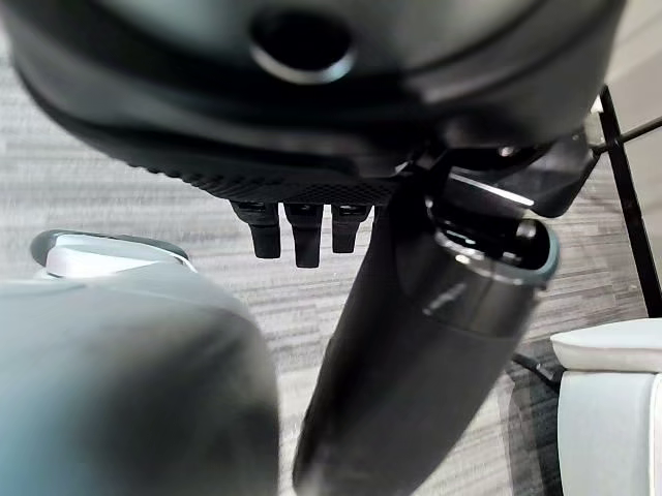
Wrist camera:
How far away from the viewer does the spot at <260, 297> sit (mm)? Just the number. 593
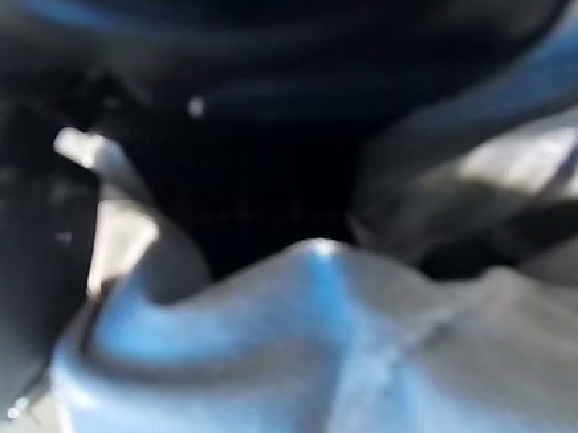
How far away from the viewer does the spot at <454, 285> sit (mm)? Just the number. 64
